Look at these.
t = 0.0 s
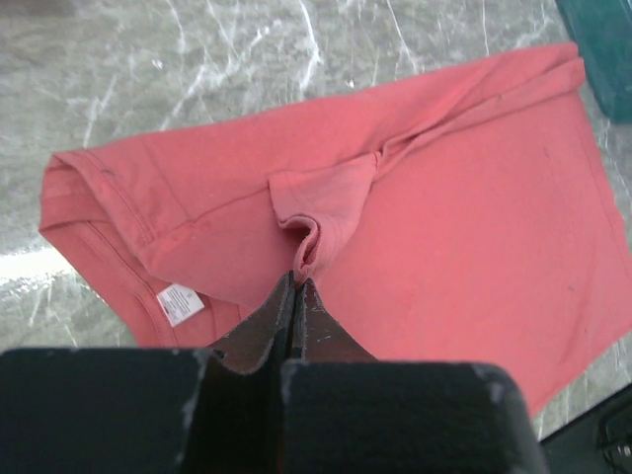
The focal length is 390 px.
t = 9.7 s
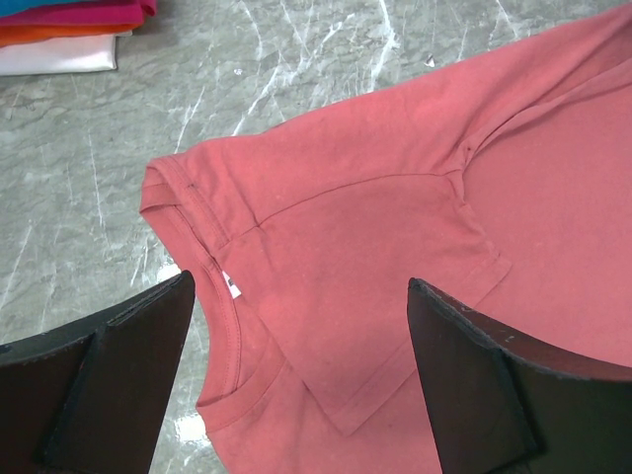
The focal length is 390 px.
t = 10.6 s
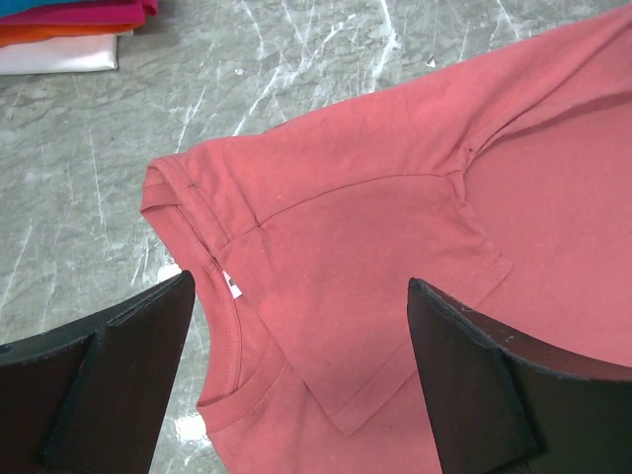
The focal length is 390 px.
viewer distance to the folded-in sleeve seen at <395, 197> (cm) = 32.9
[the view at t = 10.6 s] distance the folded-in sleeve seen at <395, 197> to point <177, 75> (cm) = 22.6
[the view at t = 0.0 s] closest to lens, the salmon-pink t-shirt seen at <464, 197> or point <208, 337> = point <208, 337>
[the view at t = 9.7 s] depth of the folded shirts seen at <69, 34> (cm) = 33.5
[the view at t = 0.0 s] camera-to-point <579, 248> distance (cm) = 49.7
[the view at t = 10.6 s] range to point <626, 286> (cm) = 32.2
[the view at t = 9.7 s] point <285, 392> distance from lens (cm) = 30.4
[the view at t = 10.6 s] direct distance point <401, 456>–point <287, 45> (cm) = 36.6
